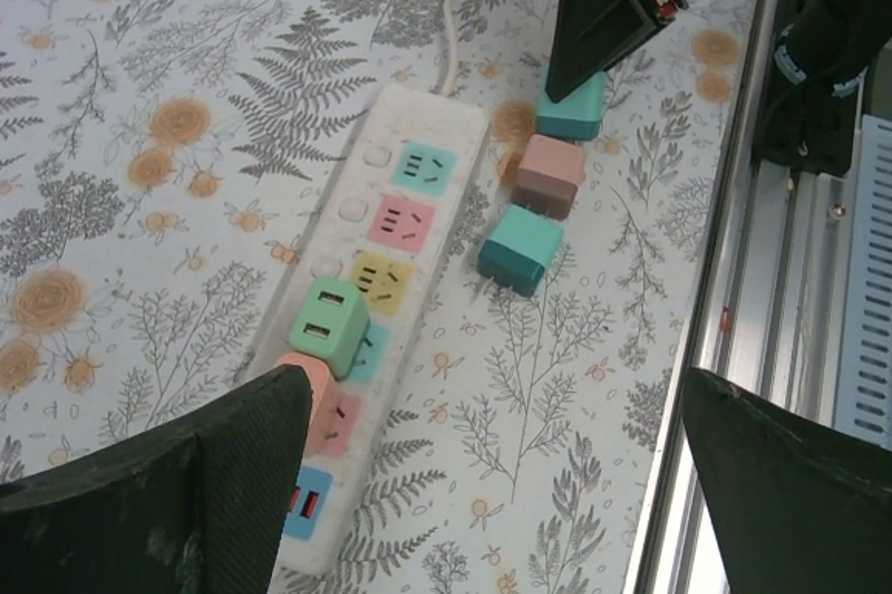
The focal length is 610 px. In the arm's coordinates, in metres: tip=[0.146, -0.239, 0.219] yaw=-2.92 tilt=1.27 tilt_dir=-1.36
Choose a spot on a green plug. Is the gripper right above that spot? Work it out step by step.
Green plug: pixel (328, 327)
Where the gripper would land: (479, 481)
Gap right in the picture ≈ -0.076 m
Gap up in the picture ≈ 0.062 m
Picture right, in the arm's axes = (cos(yaw), sin(yaw)) = (cos(-2.92), sin(-2.92)) = (-0.976, -0.220)
Picture up, in the arm's axes = (-sin(yaw), cos(yaw)) = (0.220, -0.976)
Move = gap right × picture right + gap up × picture up = -0.076 × (-0.976, -0.220) + 0.062 × (0.220, -0.976) = (0.088, -0.044) m
Target = tip + move = (0.146, -0.239) + (0.088, -0.044) = (0.234, -0.283) m
Distance to move = √(0.088² + (-0.044)²) = 0.098 m
Lined up (within 0.02 m)? 0.098 ≥ 0.02, so no
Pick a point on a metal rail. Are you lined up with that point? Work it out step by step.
Metal rail: pixel (764, 302)
Where the gripper would land: (479, 481)
Gap right in the picture ≈ 0.187 m
Gap up in the picture ≈ 0.118 m
Picture right, in the arm's axes = (cos(yaw), sin(yaw)) = (cos(-2.92), sin(-2.92)) = (-0.976, -0.220)
Picture up, in the arm's axes = (-sin(yaw), cos(yaw)) = (0.220, -0.976)
Move = gap right × picture right + gap up × picture up = 0.187 × (-0.976, -0.220) + 0.118 × (0.220, -0.976) = (-0.157, -0.156) m
Target = tip + move = (0.146, -0.239) + (-0.157, -0.156) = (-0.011, -0.395) m
Distance to move = √((-0.157)² + (-0.156)²) = 0.221 m
Lined up (within 0.02 m)? 0.221 ≥ 0.02, so no
